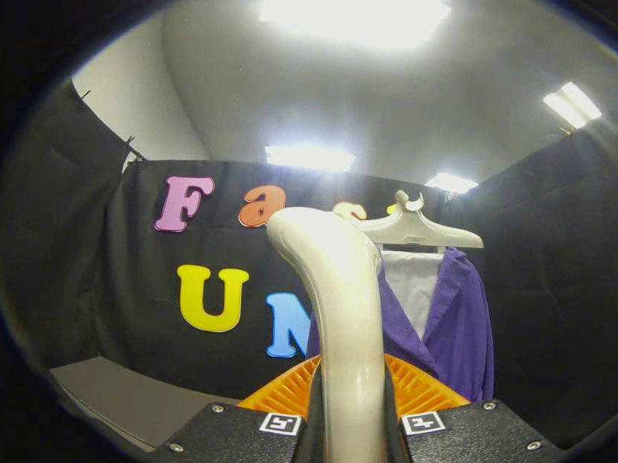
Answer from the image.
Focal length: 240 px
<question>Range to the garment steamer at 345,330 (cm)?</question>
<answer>10.6 cm</answer>
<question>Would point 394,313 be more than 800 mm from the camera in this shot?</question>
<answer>no</answer>
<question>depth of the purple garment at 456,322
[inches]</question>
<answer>14.1 in</answer>
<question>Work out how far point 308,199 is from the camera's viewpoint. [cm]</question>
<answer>113.5 cm</answer>
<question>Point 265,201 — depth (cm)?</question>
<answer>109.8 cm</answer>
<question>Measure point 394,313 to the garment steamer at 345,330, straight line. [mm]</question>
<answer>309 mm</answer>
